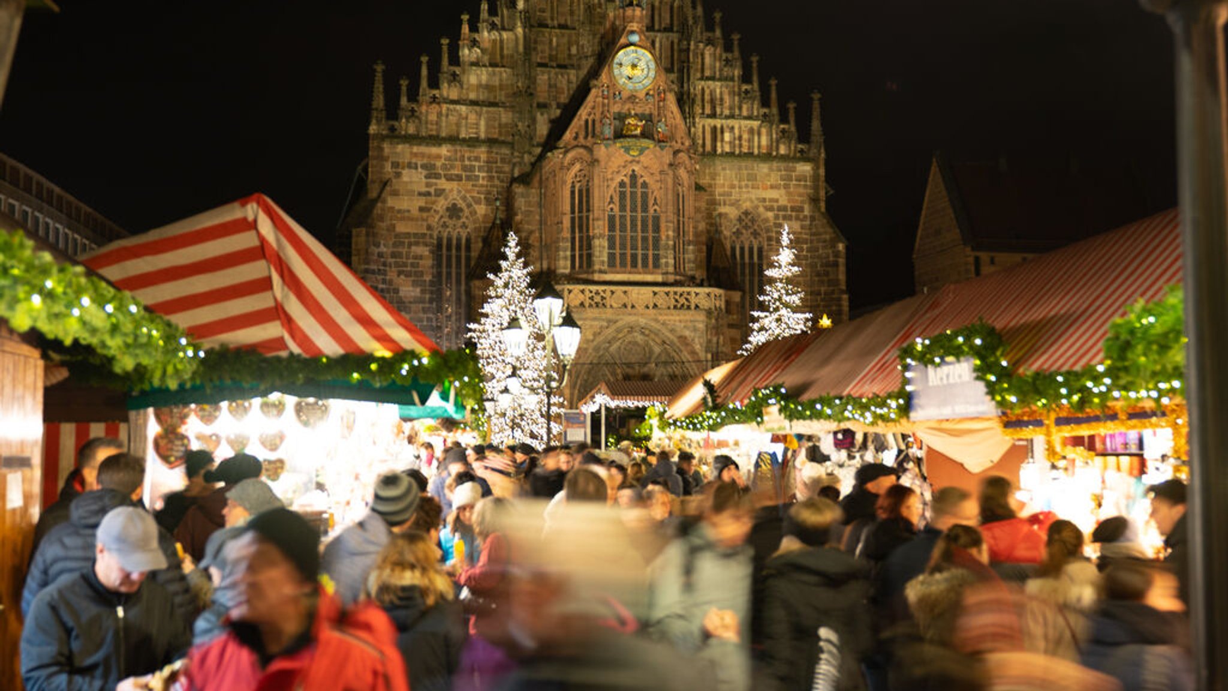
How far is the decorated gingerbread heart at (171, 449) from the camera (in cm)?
843.0
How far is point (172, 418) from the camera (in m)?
8.488
